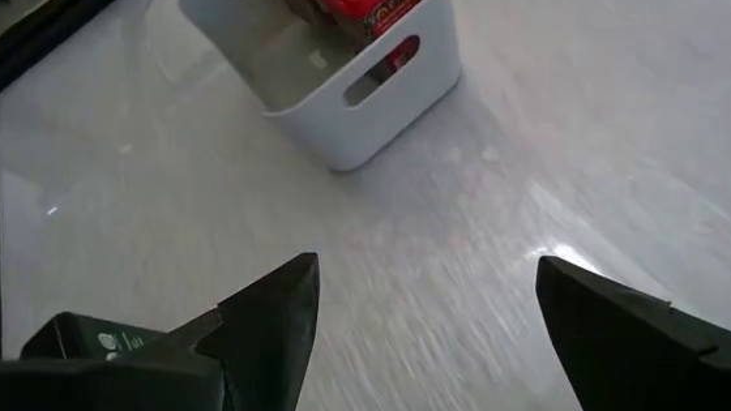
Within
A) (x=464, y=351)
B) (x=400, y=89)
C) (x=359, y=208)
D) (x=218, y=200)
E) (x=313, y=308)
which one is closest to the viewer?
(x=313, y=308)

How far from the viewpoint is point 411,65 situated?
256 millimetres

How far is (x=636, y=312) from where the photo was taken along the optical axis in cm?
7.0

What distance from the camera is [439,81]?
28.2cm

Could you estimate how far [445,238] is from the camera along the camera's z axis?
9.94 inches

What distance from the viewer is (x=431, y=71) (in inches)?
10.63

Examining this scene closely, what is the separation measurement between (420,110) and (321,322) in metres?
0.155

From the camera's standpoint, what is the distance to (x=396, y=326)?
242 mm

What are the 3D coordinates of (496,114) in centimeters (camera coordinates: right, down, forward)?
(8.7, -6.0, 27.6)

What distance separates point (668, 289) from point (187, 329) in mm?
215

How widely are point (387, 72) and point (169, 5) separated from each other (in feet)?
1.320

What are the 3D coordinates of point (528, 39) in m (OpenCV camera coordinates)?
(0.115, -0.117, 0.292)

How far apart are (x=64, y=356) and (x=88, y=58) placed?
0.473 m

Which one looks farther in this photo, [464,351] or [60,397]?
[464,351]

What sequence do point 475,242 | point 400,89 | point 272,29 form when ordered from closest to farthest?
point 475,242
point 400,89
point 272,29

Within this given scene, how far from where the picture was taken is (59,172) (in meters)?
0.460

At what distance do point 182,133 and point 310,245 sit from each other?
0.199 meters

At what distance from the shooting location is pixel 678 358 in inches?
2.33

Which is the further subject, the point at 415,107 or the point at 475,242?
the point at 415,107

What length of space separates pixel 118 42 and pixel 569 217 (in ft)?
1.853

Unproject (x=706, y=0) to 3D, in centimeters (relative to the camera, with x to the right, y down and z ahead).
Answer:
(21.3, -12.8, 24.9)

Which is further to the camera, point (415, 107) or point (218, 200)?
point (218, 200)

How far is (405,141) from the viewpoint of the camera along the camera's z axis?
0.972 feet
